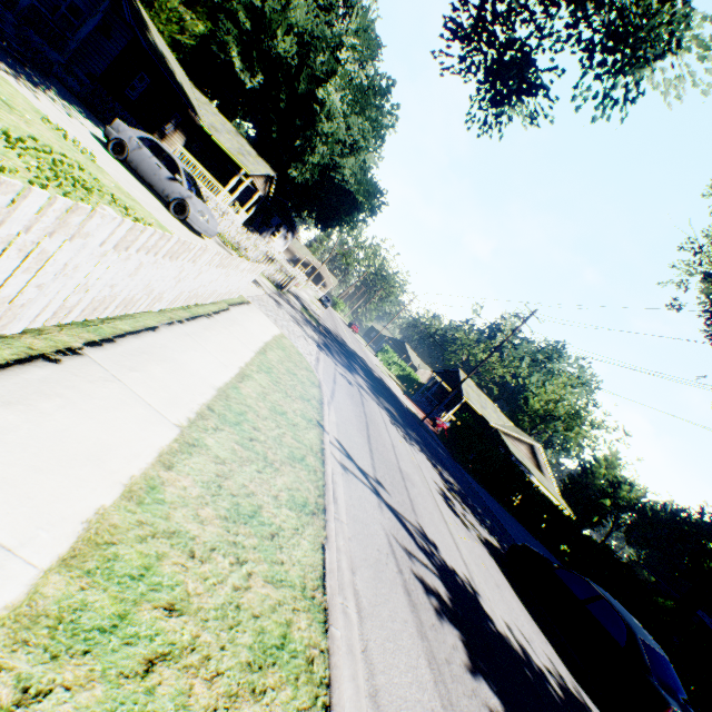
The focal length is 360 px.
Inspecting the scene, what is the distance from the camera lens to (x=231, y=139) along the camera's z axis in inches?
1217

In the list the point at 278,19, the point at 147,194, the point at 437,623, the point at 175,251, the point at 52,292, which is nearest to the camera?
the point at 52,292

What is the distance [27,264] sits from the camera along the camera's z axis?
7.80 ft

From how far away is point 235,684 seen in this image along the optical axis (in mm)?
2010

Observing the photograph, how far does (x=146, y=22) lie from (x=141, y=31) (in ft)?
18.3

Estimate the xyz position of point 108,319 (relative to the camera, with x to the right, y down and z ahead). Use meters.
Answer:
(-2.84, -0.41, 4.08)

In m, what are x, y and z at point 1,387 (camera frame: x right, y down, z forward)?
(-2.32, 0.21, 2.33)

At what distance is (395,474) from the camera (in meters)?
8.99

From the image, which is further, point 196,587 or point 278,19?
point 278,19

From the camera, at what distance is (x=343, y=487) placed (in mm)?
5750

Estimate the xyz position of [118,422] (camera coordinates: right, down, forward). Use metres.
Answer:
(-1.93, 0.54, 2.89)

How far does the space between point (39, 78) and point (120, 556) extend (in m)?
20.4

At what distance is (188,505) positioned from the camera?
277 cm

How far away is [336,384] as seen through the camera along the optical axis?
1226cm

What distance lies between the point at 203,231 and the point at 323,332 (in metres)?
10.7

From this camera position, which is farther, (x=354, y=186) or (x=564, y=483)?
(x=564, y=483)

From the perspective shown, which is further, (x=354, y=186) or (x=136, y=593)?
(x=354, y=186)

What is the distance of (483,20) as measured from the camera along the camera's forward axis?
14266mm

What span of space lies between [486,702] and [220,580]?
3782 millimetres

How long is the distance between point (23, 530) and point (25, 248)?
167 centimetres

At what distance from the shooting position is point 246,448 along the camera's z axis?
4.10 metres

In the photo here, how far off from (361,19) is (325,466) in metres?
69.3

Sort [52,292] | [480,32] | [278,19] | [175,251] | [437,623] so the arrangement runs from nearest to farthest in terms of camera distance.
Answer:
[52,292]
[175,251]
[437,623]
[480,32]
[278,19]
